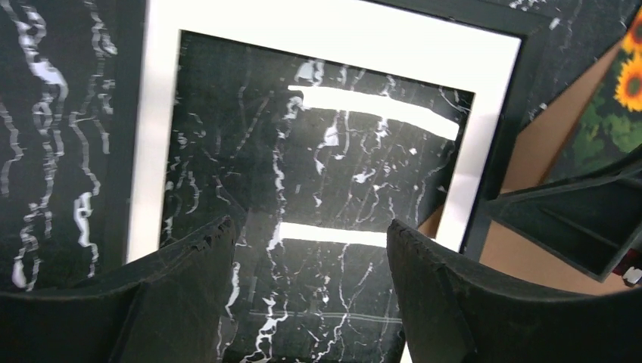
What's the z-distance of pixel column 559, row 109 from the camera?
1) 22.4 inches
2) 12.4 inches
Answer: 2
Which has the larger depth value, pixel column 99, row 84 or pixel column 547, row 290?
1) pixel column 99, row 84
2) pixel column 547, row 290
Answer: 1
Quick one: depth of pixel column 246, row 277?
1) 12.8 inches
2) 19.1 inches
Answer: 1
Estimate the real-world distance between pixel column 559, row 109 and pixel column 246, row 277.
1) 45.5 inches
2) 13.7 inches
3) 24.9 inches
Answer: 2
